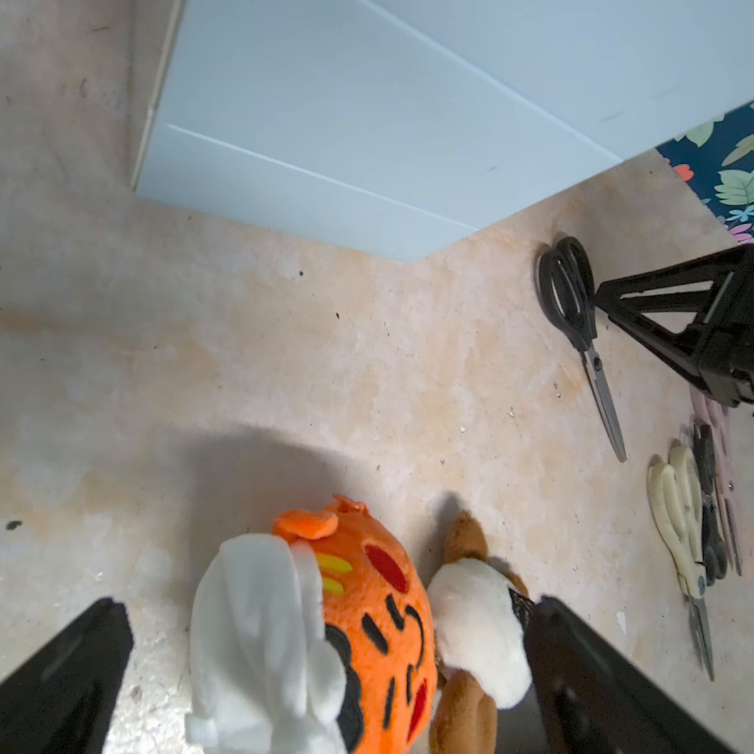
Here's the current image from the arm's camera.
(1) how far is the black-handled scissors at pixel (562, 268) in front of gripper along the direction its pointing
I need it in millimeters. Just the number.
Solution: 233
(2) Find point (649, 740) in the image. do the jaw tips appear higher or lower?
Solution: higher
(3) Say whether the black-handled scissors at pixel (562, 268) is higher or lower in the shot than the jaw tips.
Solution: higher
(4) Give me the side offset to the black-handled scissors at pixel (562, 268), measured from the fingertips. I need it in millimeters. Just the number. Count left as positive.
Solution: -159
